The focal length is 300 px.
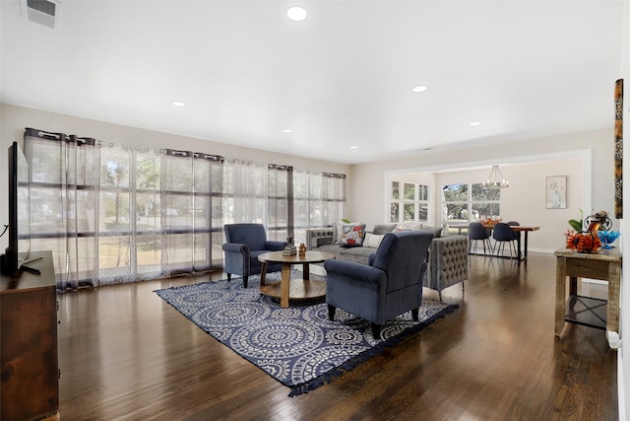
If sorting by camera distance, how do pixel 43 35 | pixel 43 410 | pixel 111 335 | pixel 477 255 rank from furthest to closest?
pixel 477 255 → pixel 111 335 → pixel 43 35 → pixel 43 410

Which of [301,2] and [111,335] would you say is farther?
[111,335]

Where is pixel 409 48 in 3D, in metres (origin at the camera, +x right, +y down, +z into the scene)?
(0.76, -1.30, 2.39)

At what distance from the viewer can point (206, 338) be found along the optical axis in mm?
2699

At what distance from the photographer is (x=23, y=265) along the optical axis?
1858mm

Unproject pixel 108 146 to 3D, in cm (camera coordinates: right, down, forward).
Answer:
(-310, -96, 447)

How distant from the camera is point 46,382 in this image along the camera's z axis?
1.43 meters

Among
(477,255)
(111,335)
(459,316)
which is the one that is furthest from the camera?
(477,255)

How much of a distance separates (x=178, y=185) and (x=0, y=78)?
2445 mm

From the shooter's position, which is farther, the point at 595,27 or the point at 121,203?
the point at 121,203

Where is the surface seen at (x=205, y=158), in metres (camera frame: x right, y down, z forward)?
(-2.00, -0.95, 5.41)

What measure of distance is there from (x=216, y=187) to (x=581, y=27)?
5.14m

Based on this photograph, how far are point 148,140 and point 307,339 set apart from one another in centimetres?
415

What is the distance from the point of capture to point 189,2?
187cm

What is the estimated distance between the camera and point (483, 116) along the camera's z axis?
160 inches

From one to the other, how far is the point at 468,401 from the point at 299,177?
574cm

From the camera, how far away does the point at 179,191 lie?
5113mm

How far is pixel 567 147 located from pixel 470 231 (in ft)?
9.77

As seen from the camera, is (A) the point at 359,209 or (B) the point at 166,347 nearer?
(B) the point at 166,347

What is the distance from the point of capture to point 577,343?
102 inches

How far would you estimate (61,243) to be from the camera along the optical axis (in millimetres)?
4035

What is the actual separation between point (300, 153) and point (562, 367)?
556cm

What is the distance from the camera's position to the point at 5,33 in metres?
2.21
